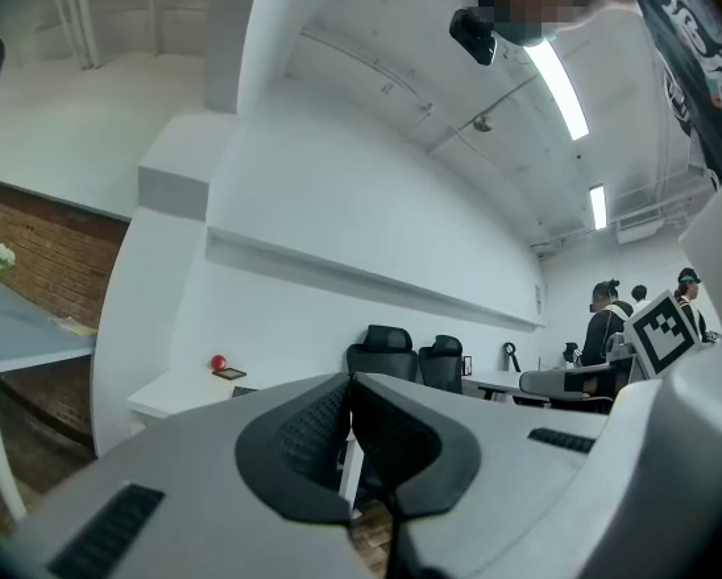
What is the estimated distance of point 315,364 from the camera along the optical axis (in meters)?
1.25

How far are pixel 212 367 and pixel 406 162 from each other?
7.742ft

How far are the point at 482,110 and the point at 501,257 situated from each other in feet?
6.46

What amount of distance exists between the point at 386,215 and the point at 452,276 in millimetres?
885

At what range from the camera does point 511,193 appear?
97.70 inches

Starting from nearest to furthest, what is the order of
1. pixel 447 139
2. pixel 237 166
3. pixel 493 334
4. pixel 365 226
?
pixel 237 166, pixel 365 226, pixel 447 139, pixel 493 334

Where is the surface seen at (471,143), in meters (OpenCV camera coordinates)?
(1.339, -1.719, 1.872)

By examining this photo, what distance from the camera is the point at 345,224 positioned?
132.4 centimetres

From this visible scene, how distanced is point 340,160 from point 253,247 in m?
0.96

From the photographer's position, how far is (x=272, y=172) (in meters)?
1.10

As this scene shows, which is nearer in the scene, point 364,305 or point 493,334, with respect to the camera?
point 364,305

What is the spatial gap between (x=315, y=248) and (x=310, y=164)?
2.161ft

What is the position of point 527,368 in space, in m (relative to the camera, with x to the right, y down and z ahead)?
(3.143, 1.526, 3.065)

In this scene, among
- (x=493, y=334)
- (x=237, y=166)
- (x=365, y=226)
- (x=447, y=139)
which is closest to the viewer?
(x=237, y=166)

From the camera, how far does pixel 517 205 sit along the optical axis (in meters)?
2.68

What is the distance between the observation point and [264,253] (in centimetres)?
117.2

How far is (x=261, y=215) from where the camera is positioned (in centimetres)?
104.1

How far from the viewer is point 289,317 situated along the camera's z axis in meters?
1.21

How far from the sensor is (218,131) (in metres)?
0.77

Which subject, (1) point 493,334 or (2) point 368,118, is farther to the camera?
(1) point 493,334

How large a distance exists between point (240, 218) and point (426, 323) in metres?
1.68

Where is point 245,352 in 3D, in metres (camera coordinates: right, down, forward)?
(-0.671, 0.381, 1.045)
